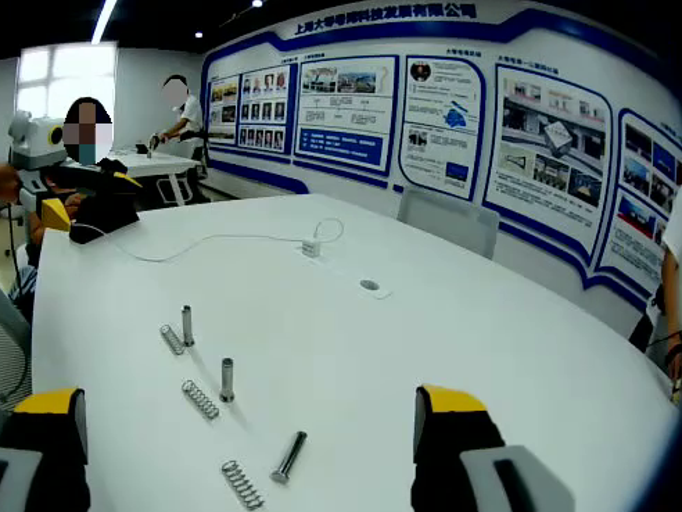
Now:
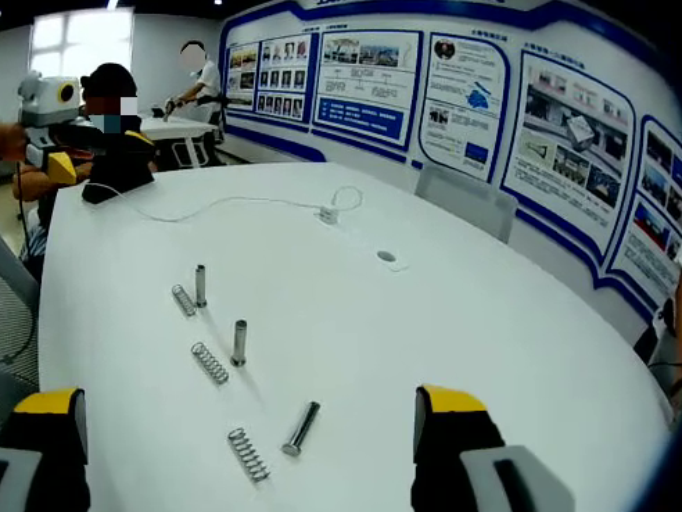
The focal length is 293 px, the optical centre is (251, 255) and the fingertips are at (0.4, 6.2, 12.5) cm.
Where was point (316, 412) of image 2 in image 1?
[303, 441]
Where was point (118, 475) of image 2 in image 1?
[118, 506]
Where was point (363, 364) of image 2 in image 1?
[348, 391]
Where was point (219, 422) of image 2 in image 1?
[212, 455]
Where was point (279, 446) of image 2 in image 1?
[268, 474]
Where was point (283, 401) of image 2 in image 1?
[271, 432]
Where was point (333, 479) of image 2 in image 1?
[324, 502]
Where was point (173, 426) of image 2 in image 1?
[168, 460]
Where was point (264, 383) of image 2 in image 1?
[252, 416]
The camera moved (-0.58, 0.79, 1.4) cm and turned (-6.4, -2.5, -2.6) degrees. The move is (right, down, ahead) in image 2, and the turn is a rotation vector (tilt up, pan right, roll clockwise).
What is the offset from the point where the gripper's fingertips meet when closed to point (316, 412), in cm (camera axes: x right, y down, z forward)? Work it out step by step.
Same point in image 1: (303, 441)
Lens distortion: too large to triangulate
Depth by eye ~ 24.4 cm
Right of the camera ~ 6.1 cm
Down from the camera ~ 14.9 cm
Offset = (right, down, depth) - fingertips = (6.1, 14.9, 24.4) - (0.4, 6.2, 12.5) = (5.7, 8.7, 11.9) cm
Is that point where the fingertips would close? no
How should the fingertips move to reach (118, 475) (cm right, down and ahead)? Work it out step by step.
Same point in image 1: (118, 506)
Lens distortion: too large to triangulate
Depth by eye ~ 17.1 cm
Right of the camera ~ -10.9 cm
Down from the camera ~ 18.0 cm
Offset = (right, down, depth) - fingertips = (-10.9, 18.0, 17.1) - (0.4, 6.2, 12.5) = (-11.3, 11.8, 4.6) cm
Is that point where the fingertips would close? no
